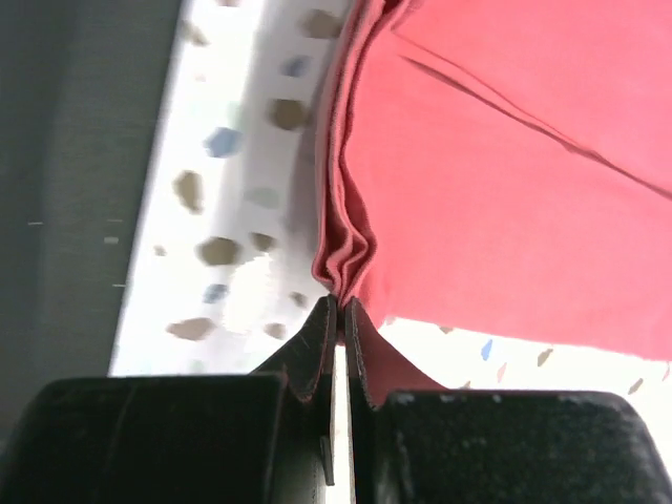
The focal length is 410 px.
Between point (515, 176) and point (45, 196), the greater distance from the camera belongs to point (515, 176).
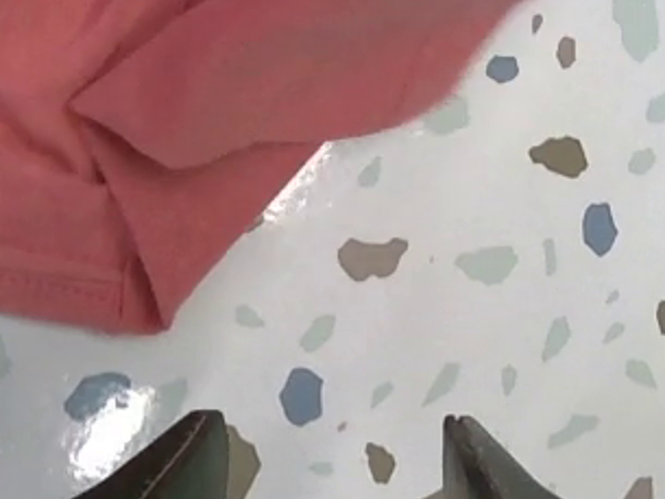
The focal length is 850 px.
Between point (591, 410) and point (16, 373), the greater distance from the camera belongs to point (591, 410).
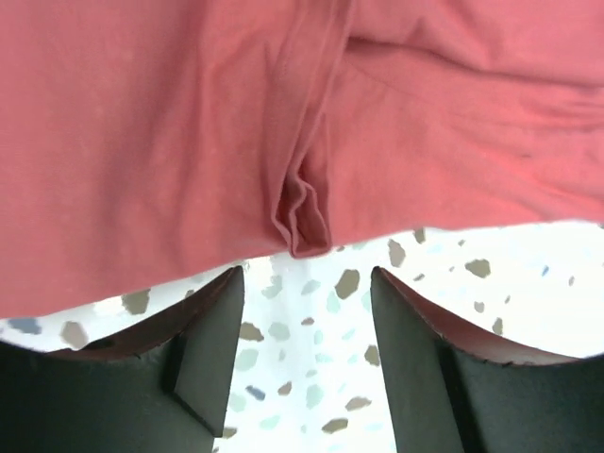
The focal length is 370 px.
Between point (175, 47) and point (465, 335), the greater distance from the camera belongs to point (175, 47).
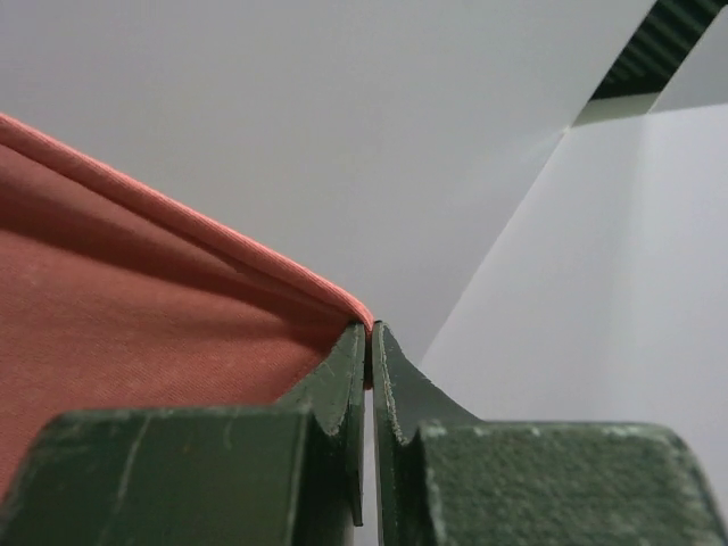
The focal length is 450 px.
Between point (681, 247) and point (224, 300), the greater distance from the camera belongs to point (681, 247).
